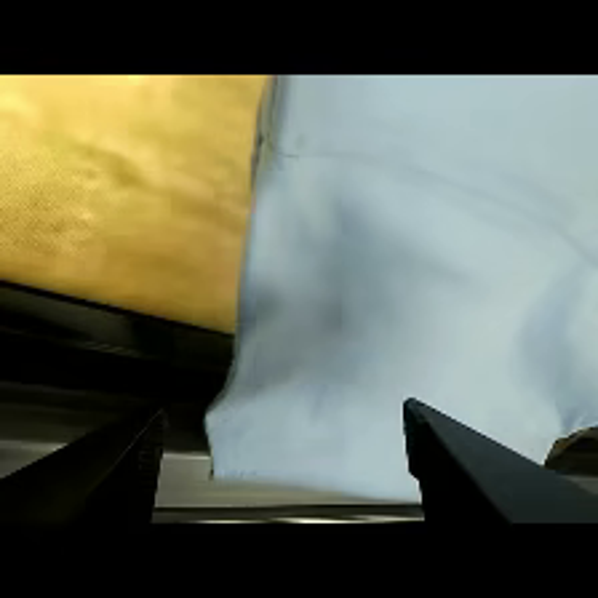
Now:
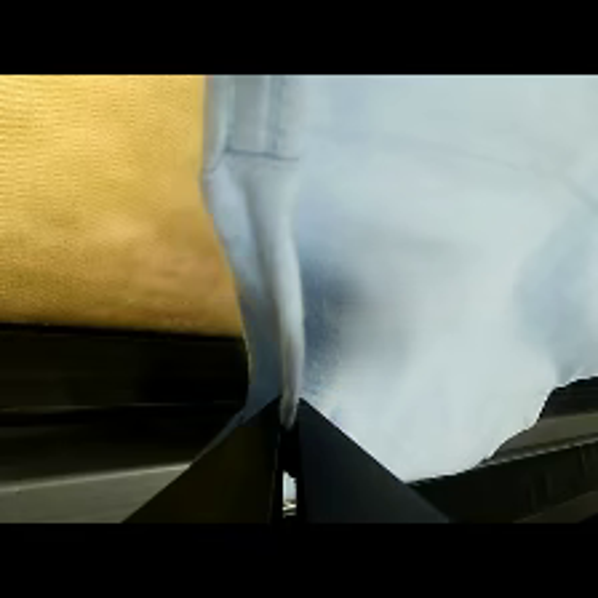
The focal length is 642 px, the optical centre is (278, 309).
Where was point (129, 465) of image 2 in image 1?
[188, 447]
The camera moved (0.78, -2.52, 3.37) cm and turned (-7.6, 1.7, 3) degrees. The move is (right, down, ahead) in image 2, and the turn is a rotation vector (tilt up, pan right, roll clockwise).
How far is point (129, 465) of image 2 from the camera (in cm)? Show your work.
Same point in image 1: (188, 447)
Lens distortion: small
Corrected for the turn = (188, 447) rotated by (7.6, -1.7, -3) degrees = (175, 365)
Shift in y = 365 - 465 = -100 px
Pixels from centre = 365 - 309 = 56 px
Depth = (focal length * move down - pixels from centre * move ahead) / shift = (642 * (-2.52) - 56 * 3.37) / (-100) = (-1617.84 - 188.72) / (-100) = -1806.56 / (-100) = 18.1 cm
